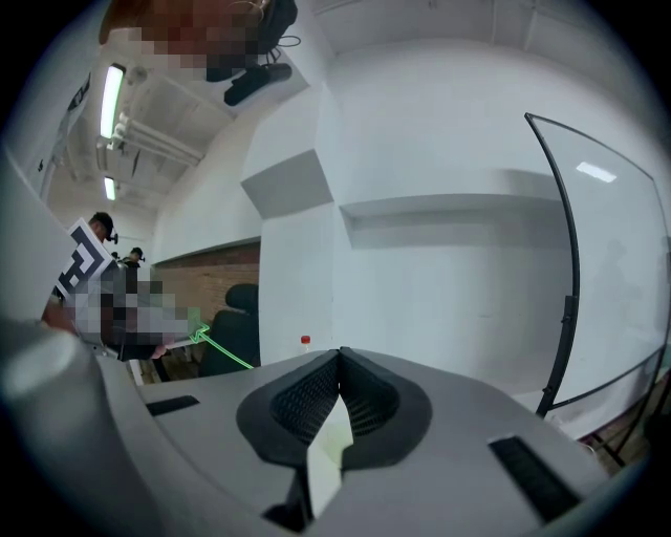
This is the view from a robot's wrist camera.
Which one is more distant from the lens: the spot at (236, 271) or the spot at (338, 266)? The spot at (236, 271)
Is the spot at (221, 216) nearer the camera than the spot at (436, 263) is? Yes or no? No
Compared with the spot at (212, 155), is the spot at (273, 296) closer to the camera? Yes or no? Yes
